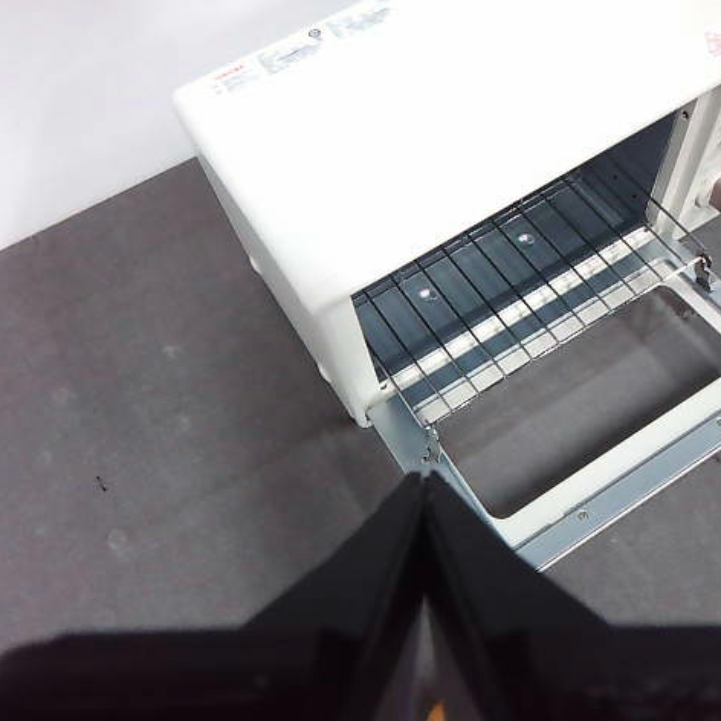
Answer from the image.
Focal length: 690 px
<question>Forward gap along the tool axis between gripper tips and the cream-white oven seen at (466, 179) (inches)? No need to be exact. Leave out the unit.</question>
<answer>12</answer>
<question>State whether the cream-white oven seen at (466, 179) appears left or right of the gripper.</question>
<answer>right</answer>
